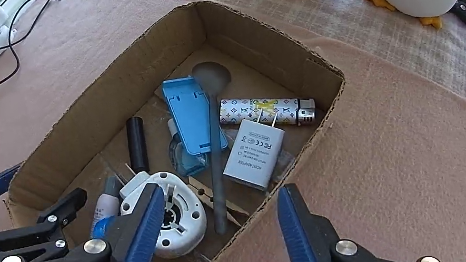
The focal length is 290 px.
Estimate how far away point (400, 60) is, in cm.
26.4
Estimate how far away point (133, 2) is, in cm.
38.0
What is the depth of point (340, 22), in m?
0.30
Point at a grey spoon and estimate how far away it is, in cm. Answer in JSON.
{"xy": [214, 75], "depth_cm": 27.0}
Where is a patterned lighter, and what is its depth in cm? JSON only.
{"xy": [262, 111], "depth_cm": 24.1}
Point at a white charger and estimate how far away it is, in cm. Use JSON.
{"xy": [254, 153], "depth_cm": 21.6}
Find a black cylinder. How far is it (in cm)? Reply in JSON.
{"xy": [138, 141], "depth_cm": 25.7}
